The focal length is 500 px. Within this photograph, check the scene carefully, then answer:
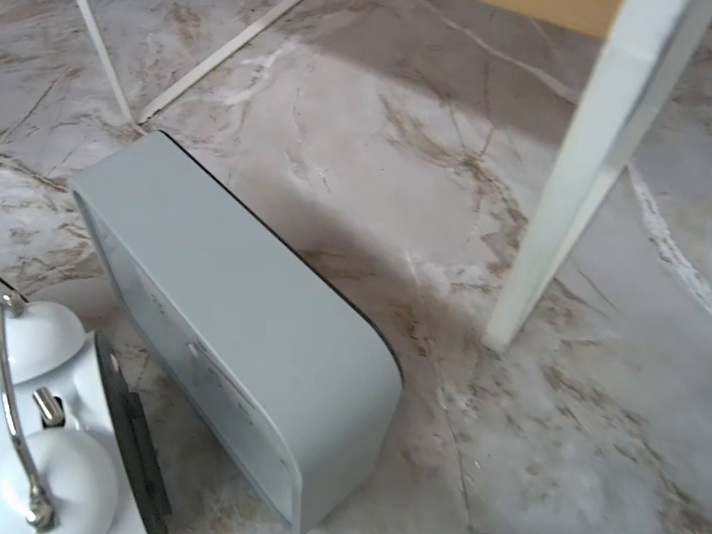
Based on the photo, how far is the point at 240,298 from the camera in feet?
0.496

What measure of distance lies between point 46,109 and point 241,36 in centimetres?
16.5

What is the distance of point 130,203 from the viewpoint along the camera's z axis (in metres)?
0.172

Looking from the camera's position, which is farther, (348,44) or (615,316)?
(348,44)

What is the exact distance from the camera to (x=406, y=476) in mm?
223

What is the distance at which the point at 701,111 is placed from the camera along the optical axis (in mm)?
360

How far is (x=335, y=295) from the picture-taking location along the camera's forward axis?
6.04 inches

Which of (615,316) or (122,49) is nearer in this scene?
(615,316)

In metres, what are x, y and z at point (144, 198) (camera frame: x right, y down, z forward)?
(-0.078, -0.023, 0.174)

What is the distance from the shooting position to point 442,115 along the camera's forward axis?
1.168 ft

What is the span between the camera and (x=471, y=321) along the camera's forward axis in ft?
0.876

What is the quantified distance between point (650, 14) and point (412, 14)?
1.075ft

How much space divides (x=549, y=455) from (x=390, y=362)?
0.123 metres

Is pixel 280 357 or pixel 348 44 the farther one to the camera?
pixel 348 44

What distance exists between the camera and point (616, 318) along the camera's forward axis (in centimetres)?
27.1

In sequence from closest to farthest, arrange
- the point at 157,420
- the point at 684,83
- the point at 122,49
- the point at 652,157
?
the point at 157,420 < the point at 652,157 < the point at 684,83 < the point at 122,49

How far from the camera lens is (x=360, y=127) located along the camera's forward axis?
1.147ft

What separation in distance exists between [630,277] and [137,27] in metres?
0.411

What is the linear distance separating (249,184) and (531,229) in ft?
0.618

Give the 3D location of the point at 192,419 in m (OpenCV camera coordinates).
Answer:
(-0.081, 0.070, 0.232)

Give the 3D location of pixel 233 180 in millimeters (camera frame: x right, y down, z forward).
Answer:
(-83, -53, 322)

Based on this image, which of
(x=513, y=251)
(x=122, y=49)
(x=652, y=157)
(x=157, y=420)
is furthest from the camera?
(x=122, y=49)

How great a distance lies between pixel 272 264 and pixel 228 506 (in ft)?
0.384
